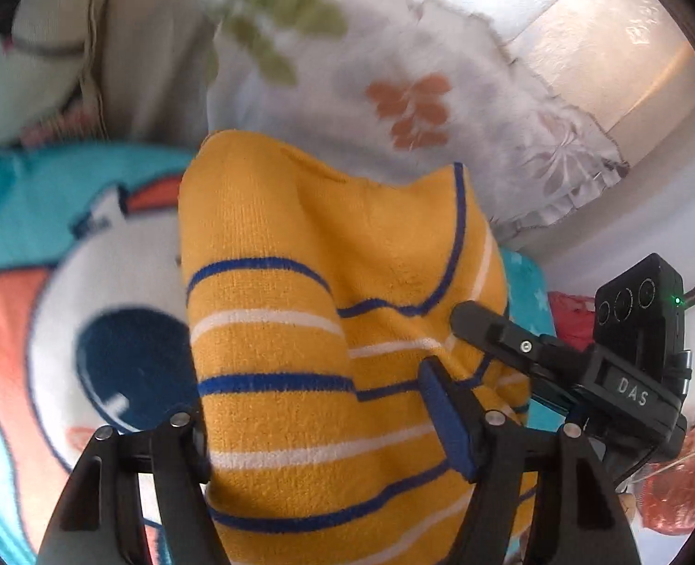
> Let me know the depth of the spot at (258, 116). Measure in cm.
20.2 centimeters.
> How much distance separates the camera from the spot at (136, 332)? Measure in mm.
151 millimeters.
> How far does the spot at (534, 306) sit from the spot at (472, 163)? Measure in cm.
32.2 centimeters.
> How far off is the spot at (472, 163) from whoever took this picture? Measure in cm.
23.8 centimeters.
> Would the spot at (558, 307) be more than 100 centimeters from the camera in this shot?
No.
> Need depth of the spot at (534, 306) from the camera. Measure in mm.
425 millimeters.
